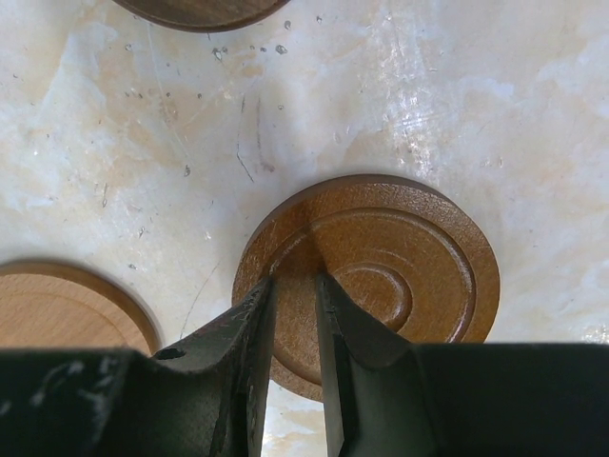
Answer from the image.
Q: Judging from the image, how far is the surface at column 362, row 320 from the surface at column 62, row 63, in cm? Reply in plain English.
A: Going straight from the surface at column 362, row 320 to the surface at column 62, row 63 covers 12.7 centimetres.
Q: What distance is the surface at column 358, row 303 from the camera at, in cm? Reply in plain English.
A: In this image, the depth of the surface at column 358, row 303 is roughly 15.9 centimetres.
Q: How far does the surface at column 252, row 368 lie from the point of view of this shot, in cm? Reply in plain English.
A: From the viewpoint of this photo, the surface at column 252, row 368 is 9.2 centimetres away.
